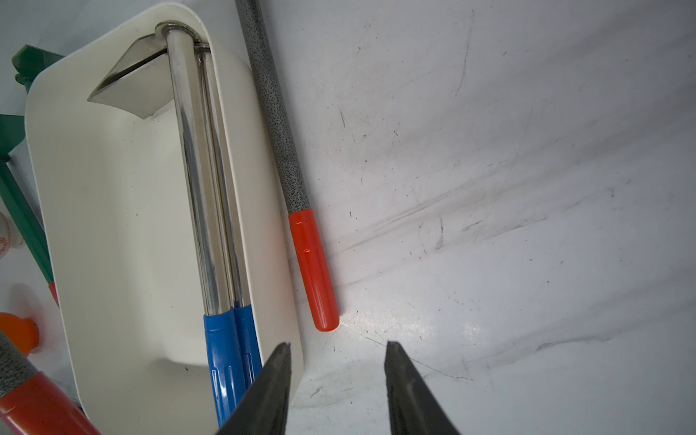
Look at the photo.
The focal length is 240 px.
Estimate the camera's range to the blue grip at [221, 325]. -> 8.4 inches
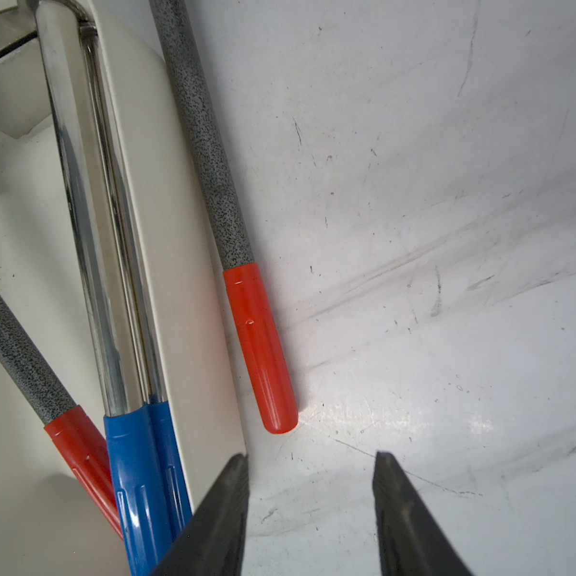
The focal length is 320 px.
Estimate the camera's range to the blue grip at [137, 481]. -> 7.8 inches
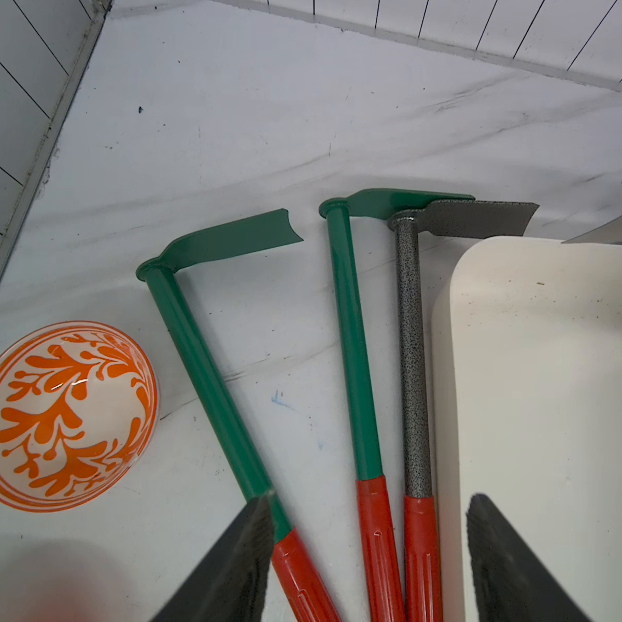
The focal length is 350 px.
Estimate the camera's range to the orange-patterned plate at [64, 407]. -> 10.3 inches
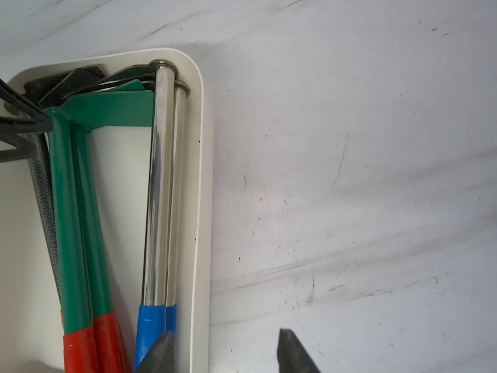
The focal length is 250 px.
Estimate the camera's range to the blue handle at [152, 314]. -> 9.2 inches
